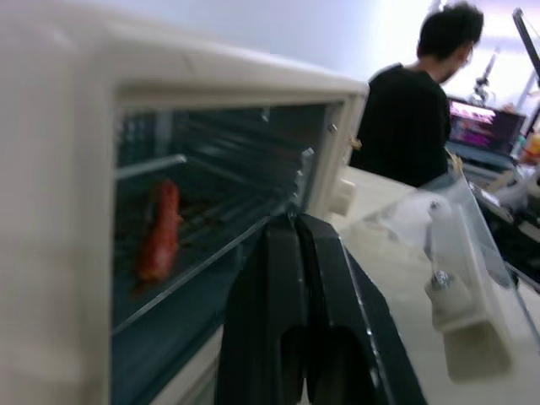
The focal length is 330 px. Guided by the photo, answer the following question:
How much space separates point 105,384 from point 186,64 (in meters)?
0.10

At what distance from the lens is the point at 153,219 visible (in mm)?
277

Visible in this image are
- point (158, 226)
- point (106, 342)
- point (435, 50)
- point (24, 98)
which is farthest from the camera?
point (435, 50)

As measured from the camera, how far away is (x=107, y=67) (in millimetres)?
71

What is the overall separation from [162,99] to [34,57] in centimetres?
3.2

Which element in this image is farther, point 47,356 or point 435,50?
point 435,50

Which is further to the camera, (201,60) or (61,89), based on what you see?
(201,60)

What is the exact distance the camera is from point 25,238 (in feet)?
0.26

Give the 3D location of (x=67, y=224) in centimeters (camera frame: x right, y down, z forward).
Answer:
(-4.9, 0.5, 7.9)

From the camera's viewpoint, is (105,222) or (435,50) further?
(435,50)

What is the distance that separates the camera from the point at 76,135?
72 mm

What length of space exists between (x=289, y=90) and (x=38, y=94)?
0.369 ft

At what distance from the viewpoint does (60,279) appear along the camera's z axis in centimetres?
8.2

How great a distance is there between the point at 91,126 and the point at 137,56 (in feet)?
0.07

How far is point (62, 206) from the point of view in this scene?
0.08 meters

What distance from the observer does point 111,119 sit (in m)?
0.08

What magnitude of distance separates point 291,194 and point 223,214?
0.08 meters

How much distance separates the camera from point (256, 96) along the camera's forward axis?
0.439ft

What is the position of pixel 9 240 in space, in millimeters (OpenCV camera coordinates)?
(-62, 9, 78)

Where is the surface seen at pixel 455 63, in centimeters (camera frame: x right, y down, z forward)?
(63.2, -47.9, 111.9)

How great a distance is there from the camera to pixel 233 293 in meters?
0.07

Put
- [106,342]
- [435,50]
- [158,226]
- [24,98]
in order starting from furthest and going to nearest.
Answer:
1. [435,50]
2. [158,226]
3. [106,342]
4. [24,98]
